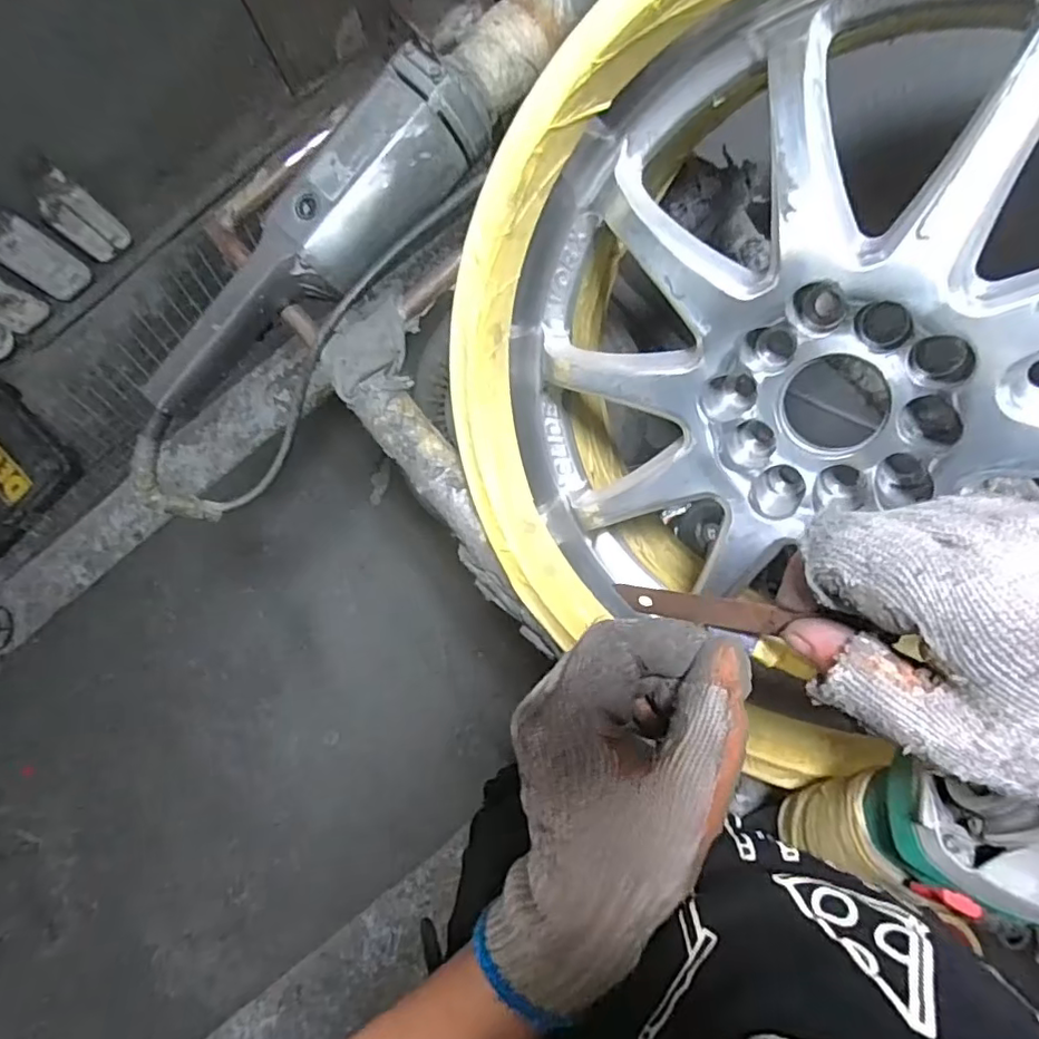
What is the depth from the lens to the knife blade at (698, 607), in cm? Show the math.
Edges: (615, 588), (791, 623)
Real size parallel to the image plane ~ 7.5 cm
Size in pixels = sqrt((791 - 615)**2 + (623 - 588)**2) = 179 px
Focal length ~ 620 px
Depth = focal length * real size / size in pixels = 620 * 7.5 / 179 = 26.0 cm
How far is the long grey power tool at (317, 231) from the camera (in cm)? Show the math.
Edges: (461, 66), (173, 415)
Real size parallel to the image plane ~ 37.4 cm
Size in pixels = sqrt((461 - 173)**2 + (415 - 66)**2) = 452 px
Depth = focal length * real size / size in pixels = 620 * 37.4 / 452 = 51.3 cm
